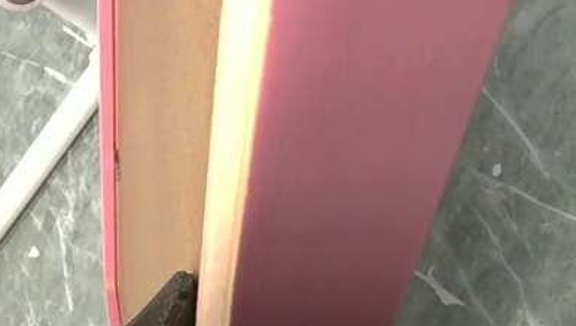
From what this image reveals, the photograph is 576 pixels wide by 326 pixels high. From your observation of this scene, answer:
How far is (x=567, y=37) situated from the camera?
416mm

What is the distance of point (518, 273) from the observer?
1.301 ft

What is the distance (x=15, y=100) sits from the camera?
619 millimetres

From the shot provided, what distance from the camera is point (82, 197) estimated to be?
0.559 m

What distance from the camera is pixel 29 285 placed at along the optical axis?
0.564 metres

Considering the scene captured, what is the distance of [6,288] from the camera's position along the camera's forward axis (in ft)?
1.883

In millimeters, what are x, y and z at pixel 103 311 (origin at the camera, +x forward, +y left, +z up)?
(524, 152, -123)

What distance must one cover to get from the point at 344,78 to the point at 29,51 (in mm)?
621

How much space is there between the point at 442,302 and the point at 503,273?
0.043 meters

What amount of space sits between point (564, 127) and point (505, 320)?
0.128 meters

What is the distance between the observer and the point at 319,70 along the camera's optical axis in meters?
0.065

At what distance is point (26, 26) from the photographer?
63.4cm

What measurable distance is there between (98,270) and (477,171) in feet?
1.035

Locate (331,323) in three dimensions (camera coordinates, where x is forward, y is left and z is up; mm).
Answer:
(81, -6, -21)

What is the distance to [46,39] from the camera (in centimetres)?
61.8

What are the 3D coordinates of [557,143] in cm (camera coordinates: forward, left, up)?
(40.4, -17.1, 1.2)

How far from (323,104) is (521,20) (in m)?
0.405
